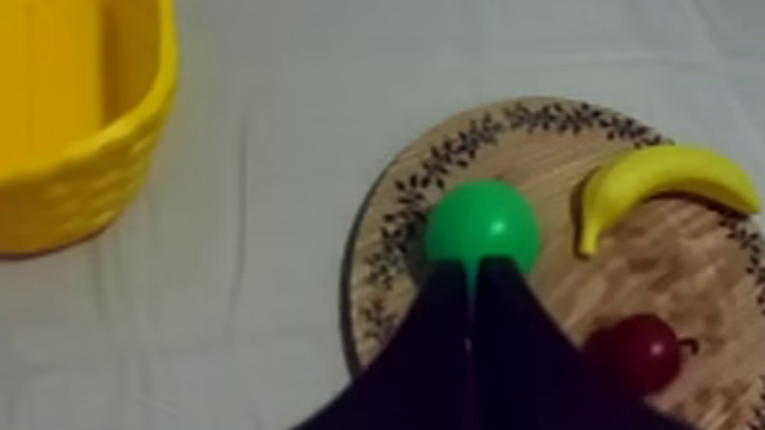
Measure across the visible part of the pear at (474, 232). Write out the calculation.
True size ≈ 6.7 cm
Opposite edges: (424, 246), (535, 216)
Size in the image = √((535 - 424)² + (246 - 216)²) = 115 px
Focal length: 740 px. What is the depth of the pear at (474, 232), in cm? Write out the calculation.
Distance from the camera = focal length · true size / size in the image = 740 · 6.7 / 115 = 43.1 cm
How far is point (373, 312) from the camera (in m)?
0.415
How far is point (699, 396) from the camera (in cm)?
45.1
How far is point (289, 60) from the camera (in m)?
0.520
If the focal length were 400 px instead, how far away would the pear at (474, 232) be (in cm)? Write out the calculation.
Distance from the camera = focal length · true size / size in the image = 400 · 6.7 / 115 = 23.3 cm
